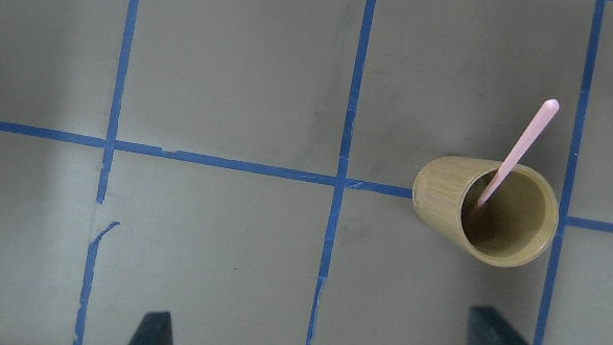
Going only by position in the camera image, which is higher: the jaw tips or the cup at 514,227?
the cup at 514,227
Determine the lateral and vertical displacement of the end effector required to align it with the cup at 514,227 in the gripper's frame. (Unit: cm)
right 19.1 cm, down 4.1 cm
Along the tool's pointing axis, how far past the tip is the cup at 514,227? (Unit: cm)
26.5 cm
